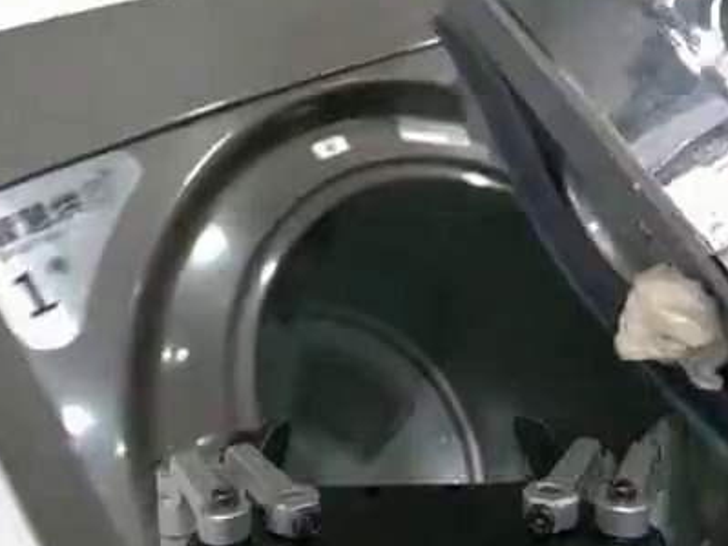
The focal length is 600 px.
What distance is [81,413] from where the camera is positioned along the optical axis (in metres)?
0.378

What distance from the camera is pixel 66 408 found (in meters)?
0.377

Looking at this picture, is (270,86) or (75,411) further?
(270,86)

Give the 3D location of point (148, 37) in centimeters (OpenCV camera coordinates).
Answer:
(-18.2, -20.0, 51.6)

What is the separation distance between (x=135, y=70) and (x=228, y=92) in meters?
0.075

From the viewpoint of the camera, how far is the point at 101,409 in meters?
0.383

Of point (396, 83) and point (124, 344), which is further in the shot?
point (396, 83)

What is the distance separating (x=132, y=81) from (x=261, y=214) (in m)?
0.148

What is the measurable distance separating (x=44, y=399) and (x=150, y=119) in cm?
22.7

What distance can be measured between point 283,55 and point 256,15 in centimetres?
5.1

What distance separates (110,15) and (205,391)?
1.081ft

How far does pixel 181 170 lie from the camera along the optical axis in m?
0.468

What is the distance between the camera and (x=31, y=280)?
0.398 m

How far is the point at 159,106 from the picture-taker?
0.489 meters

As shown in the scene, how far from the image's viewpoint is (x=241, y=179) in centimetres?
49.9

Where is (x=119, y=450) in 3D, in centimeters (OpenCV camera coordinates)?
(-15.3, 11.1, 37.6)

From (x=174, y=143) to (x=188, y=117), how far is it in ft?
0.105

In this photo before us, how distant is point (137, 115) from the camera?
0.476 metres

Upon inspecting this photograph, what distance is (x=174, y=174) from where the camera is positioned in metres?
0.464

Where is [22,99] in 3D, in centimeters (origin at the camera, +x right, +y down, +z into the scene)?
(-25.1, -12.7, 44.8)
